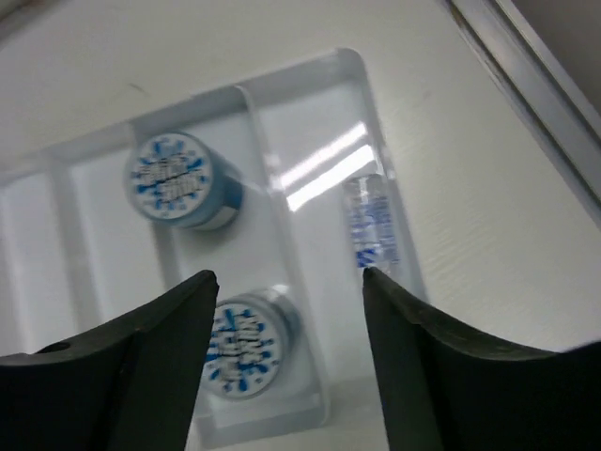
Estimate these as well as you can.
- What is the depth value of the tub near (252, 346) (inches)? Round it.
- Estimated at 9 inches.
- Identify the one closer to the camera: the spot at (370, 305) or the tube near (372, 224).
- The spot at (370, 305), it seems.
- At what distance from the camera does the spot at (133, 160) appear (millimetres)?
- The spot at (133, 160) sits about 254 millimetres away.
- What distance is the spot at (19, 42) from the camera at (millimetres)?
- Approximately 367 millimetres.
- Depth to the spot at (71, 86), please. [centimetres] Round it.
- Its depth is about 35 centimetres.
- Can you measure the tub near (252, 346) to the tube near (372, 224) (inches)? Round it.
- Best guess: 5 inches.
